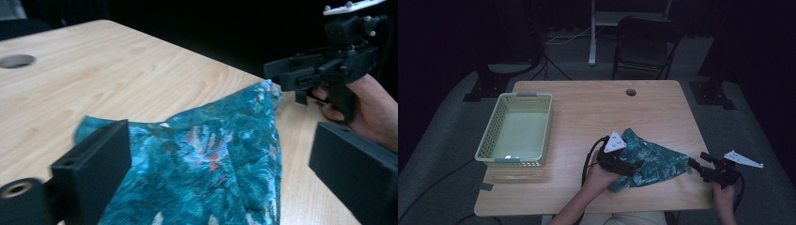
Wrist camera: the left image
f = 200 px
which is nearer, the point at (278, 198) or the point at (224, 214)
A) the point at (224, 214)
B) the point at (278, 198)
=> A
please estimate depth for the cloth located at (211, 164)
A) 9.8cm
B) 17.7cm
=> B
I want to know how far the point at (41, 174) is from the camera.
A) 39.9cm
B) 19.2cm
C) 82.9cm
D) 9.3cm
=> B
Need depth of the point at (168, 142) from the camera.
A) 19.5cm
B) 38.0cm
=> A
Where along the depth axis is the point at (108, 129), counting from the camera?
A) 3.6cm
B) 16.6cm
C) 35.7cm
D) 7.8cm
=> D
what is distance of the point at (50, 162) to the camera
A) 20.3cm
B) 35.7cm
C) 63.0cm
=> A
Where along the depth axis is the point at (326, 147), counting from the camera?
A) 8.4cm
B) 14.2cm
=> A
